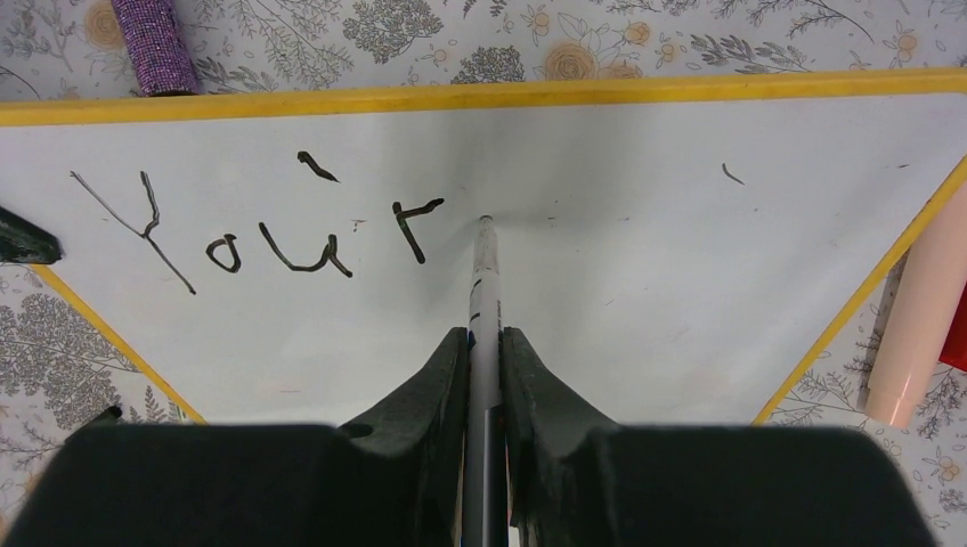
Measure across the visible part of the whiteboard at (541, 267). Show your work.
Actual size: about 33.4 cm
Endpoints: (67, 283), (880, 257)
Apparent size = sqrt((880 - 67)^2 + (283 - 257)^2) = 813 px
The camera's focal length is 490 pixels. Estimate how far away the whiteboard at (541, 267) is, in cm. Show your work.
Distance = focal length * actual size / apparent size = 490 * 33.4 / 813 = 20.1 cm
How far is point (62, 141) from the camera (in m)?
0.154
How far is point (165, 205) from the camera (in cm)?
17.4
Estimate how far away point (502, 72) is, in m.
0.371
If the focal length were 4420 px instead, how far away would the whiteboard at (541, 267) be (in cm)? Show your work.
Distance = focal length * actual size / apparent size = 4420 * 33.4 / 813 = 181.6 cm
